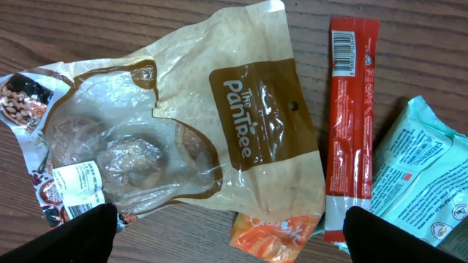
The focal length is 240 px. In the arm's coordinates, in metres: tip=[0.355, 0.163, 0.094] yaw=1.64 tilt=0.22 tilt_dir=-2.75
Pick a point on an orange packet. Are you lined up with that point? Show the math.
Orange packet: pixel (273, 241)
Going straight down, the gripper lands at: (239, 160)
Gap right in the picture ≈ 0.026 m
Gap up in the picture ≈ -0.067 m
Picture right, in the arm's axes = (cos(yaw), sin(yaw)) = (cos(1.64), sin(1.64)) = (-0.069, 0.998)
Picture up, in the arm's axes = (-sin(yaw), cos(yaw)) = (-0.998, -0.069)
Move = gap right × picture right + gap up × picture up = 0.026 × (-0.069, 0.998) + (-0.067) × (-0.998, -0.069) = (0.065, 0.031) m
Goal = tip + move = (0.355, 0.163) + (0.065, 0.031) = (0.420, 0.194) m
Distance to move = √(0.065² + 0.031²) = 0.072 m
Lined up (within 0.02 m)? 0.072 ≥ 0.02, so no
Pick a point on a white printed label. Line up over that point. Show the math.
White printed label: pixel (77, 177)
Going straight down, the gripper lands at: (239, 160)
Gap right in the picture ≈ -0.122 m
Gap up in the picture ≈ -0.019 m
Picture right, in the arm's axes = (cos(yaw), sin(yaw)) = (cos(1.64), sin(1.64)) = (-0.069, 0.998)
Picture up, in the arm's axes = (-sin(yaw), cos(yaw)) = (-0.998, -0.069)
Move = gap right × picture right + gap up × picture up = -0.122 × (-0.069, 0.998) + (-0.019) × (-0.998, -0.069) = (0.027, -0.120) m
Goal = tip + move = (0.355, 0.163) + (0.027, -0.120) = (0.382, 0.043) m
Distance to move = √(0.027² + (-0.120)²) = 0.123 m
Lined up to begin with (within 0.02 m)? 0.123 ≥ 0.02, so no
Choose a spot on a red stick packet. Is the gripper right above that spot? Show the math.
Red stick packet: pixel (355, 31)
Going straight down, the gripper lands at: (239, 160)
Gap right in the picture ≈ 0.077 m
Gap up in the picture ≈ 0.086 m
Picture right, in the arm's axes = (cos(yaw), sin(yaw)) = (cos(1.64), sin(1.64)) = (-0.069, 0.998)
Picture up, in the arm's axes = (-sin(yaw), cos(yaw)) = (-0.998, -0.069)
Move = gap right × picture right + gap up × picture up = 0.077 × (-0.069, 0.998) + 0.086 × (-0.998, -0.069) = (-0.091, 0.071) m
Goal = tip + move = (0.355, 0.163) + (-0.091, 0.071) = (0.264, 0.234) m
Distance to move = √((-0.091)² + 0.071²) = 0.115 m
Lined up (within 0.02 m)? 0.115 ≥ 0.02, so no
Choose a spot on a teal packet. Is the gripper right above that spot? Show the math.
Teal packet: pixel (420, 191)
Going straight down, the gripper lands at: (239, 160)
Gap right in the picture ≈ 0.123 m
Gap up in the picture ≈ -0.020 m
Picture right, in the arm's axes = (cos(yaw), sin(yaw)) = (cos(1.64), sin(1.64)) = (-0.069, 0.998)
Picture up, in the arm's axes = (-sin(yaw), cos(yaw)) = (-0.998, -0.069)
Move = gap right × picture right + gap up × picture up = 0.123 × (-0.069, 0.998) + (-0.020) × (-0.998, -0.069) = (0.011, 0.124) m
Goal = tip + move = (0.355, 0.163) + (0.011, 0.124) = (0.366, 0.287) m
Distance to move = √(0.011² + 0.124²) = 0.124 m
Lined up (within 0.02 m)? 0.124 ≥ 0.02, so no
